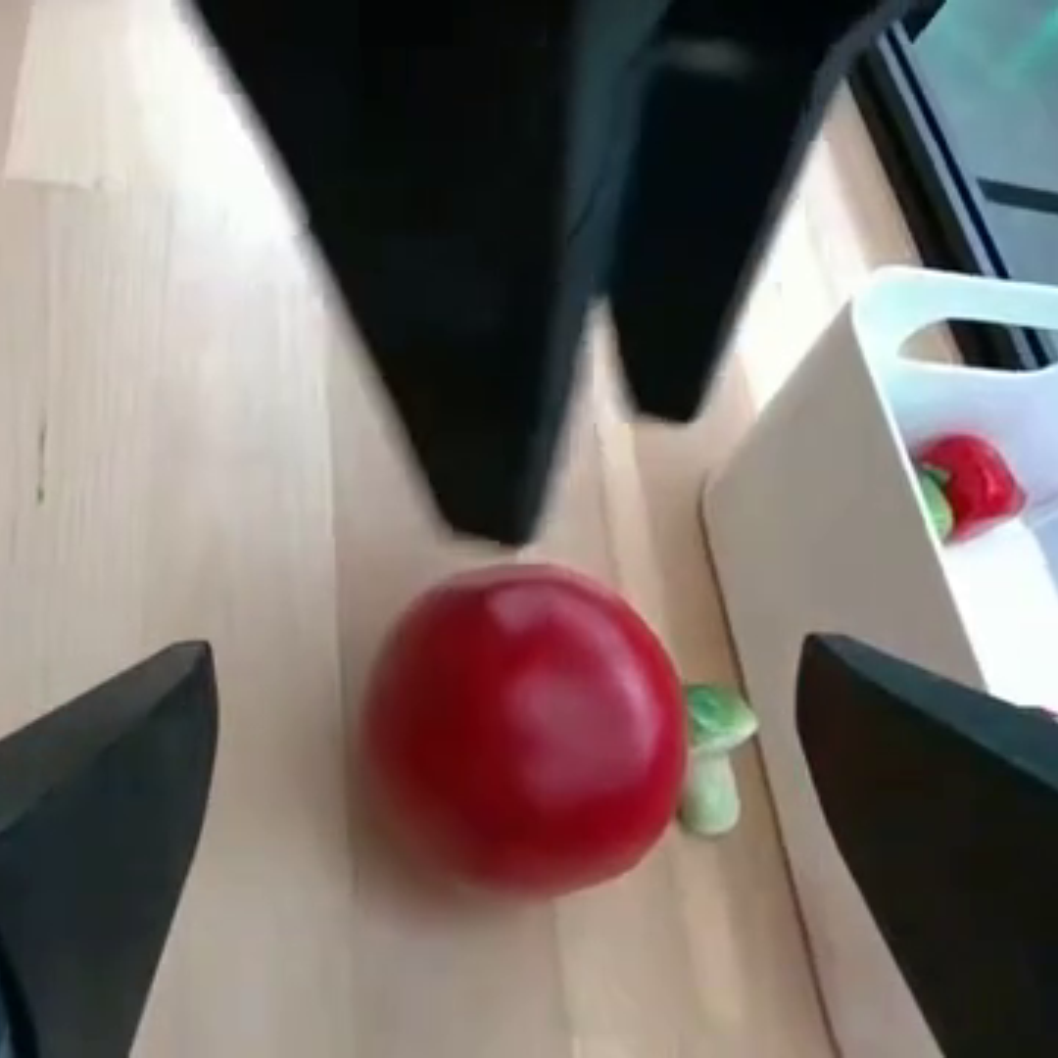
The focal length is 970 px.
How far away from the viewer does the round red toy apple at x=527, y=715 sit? 17.9 cm from the camera.
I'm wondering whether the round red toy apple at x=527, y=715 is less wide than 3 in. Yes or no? yes
